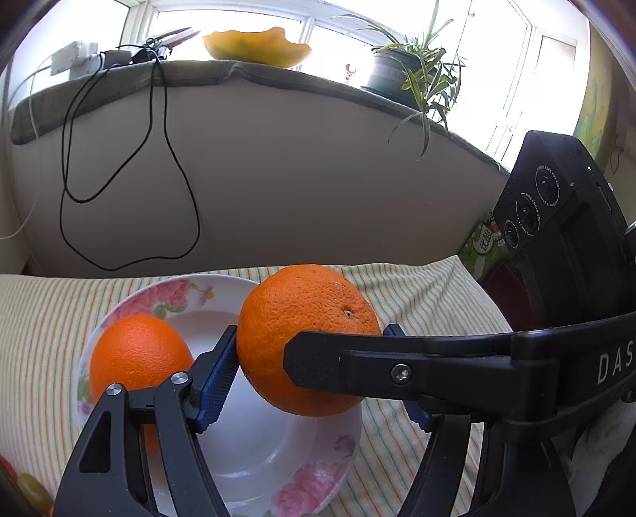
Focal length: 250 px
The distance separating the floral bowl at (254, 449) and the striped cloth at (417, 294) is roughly 22.8 centimeters.
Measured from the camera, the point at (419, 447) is 13.5 centimeters away.
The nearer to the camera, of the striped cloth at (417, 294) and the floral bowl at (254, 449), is the floral bowl.
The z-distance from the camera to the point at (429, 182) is 47.1 centimeters.
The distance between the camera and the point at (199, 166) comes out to 31.6 centimeters.
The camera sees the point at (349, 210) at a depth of 46.6 centimeters.
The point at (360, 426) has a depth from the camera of 11.7 centimeters.
